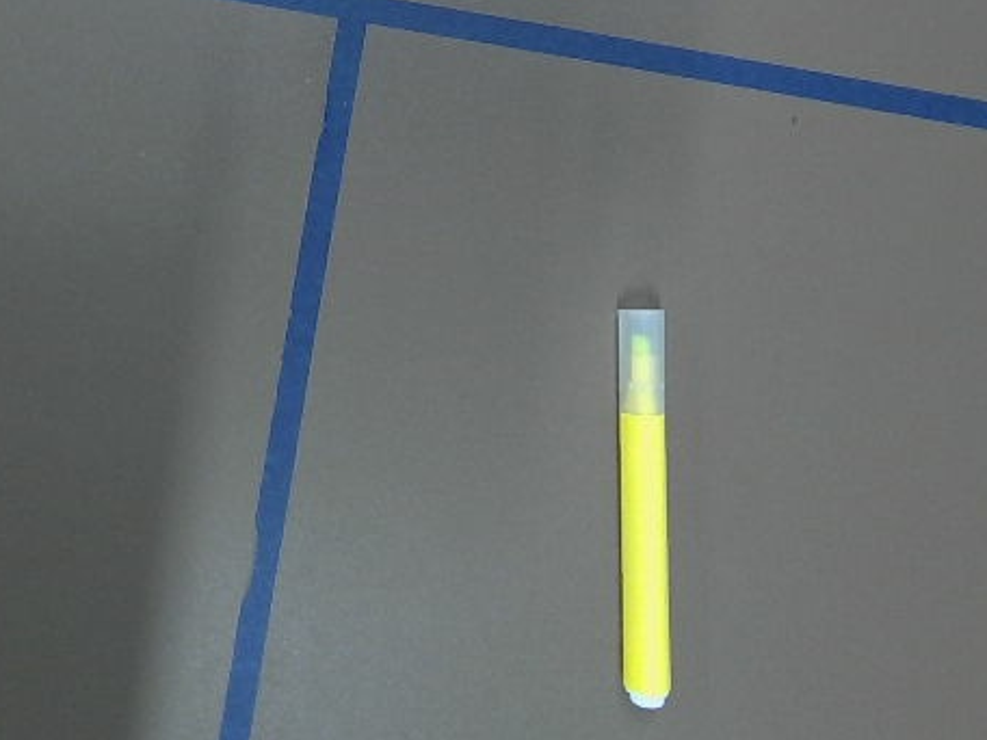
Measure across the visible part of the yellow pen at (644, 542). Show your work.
Physical size ≈ 13.7 cm
Edge pixels: (639, 310), (648, 708)
Apparent size = √((648 - 639)² + (708 - 310)²) = 398 px
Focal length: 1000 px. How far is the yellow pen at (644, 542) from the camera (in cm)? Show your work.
Distance = focal length · physical size / apparent size = 1000 · 13.7 / 398 = 34.4 cm
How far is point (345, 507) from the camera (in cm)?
34.3
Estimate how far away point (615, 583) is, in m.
0.35
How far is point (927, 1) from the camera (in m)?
0.36
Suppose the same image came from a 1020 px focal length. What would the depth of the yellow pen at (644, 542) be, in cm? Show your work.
Distance = focal length · physical size / apparent size = 1020 · 13.7 / 398 = 35.1 cm
